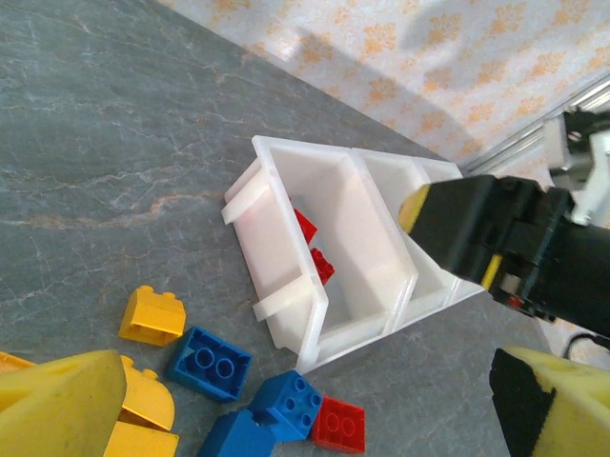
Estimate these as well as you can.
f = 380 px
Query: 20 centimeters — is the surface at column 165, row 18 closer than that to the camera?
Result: no
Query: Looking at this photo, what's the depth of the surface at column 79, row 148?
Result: around 28.4 centimeters
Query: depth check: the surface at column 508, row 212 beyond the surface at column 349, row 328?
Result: no
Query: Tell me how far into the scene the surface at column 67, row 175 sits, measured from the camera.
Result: around 26.8 centimeters
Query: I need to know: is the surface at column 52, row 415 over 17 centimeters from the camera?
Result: no
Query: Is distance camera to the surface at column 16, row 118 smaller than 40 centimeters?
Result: yes
